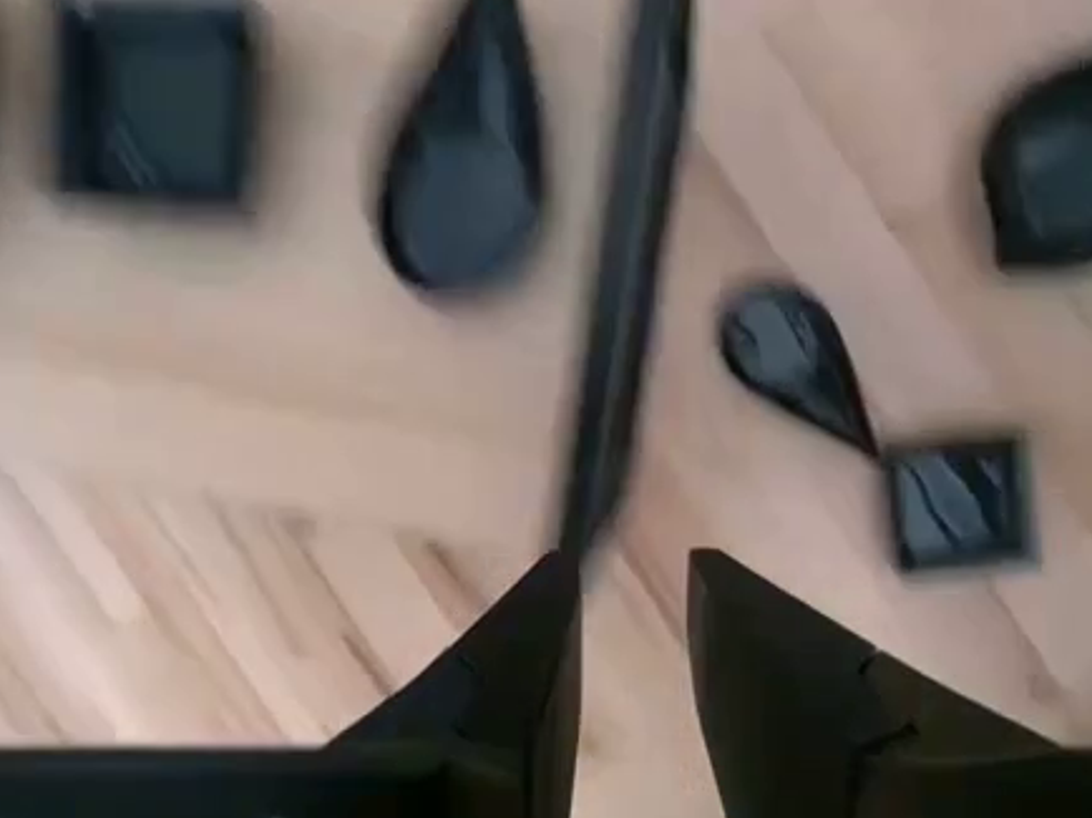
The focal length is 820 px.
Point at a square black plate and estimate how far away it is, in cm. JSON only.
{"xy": [159, 56], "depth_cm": 23.4}
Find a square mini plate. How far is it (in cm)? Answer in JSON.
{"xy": [957, 479], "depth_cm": 36.3}
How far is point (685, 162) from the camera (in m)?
0.375
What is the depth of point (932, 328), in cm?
36.8
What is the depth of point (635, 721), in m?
0.404
